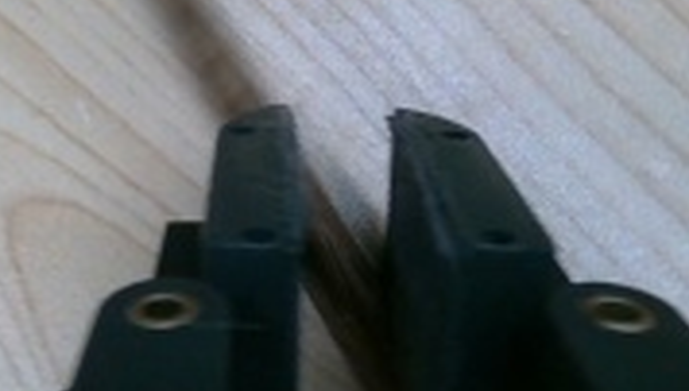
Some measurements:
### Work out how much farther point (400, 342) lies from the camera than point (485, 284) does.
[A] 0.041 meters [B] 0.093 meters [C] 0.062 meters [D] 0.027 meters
[D] 0.027 meters

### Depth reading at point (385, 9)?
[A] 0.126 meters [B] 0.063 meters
[A] 0.126 meters

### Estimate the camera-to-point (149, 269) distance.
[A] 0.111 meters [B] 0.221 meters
[A] 0.111 meters

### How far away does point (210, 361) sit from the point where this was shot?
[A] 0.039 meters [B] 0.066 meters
[B] 0.066 meters

